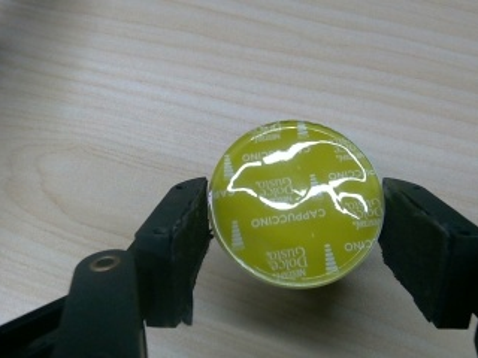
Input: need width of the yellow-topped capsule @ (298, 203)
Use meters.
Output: ~0.045 m
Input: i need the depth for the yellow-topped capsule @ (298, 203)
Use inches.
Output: ~3.3 in
